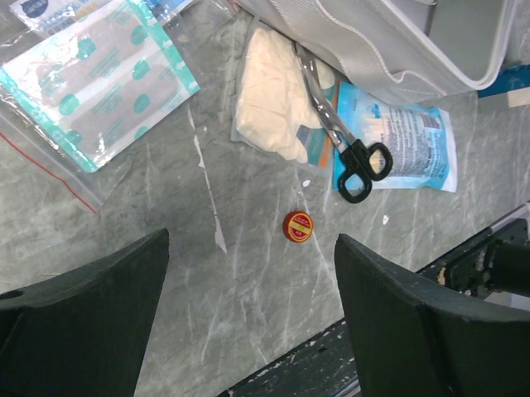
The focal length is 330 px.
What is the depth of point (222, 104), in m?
0.233
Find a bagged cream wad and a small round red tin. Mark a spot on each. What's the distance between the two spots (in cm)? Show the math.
Bagged cream wad: at (269, 103), depth ≈ 24.0 cm
Small round red tin: at (298, 225), depth ≈ 26.3 cm
Difference across the image ≈ 9.5 cm
Depth difference = 26.3 - 24.0 = 2.3 cm
Total distance = sqrt(difference across the image^2 + depth difference^2) = sqrt(9.5^2 + 2.3^2) = 9.8 cm
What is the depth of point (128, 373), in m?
0.107
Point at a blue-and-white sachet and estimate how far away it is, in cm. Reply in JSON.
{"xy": [410, 149], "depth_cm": 31.6}
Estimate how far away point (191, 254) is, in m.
0.227
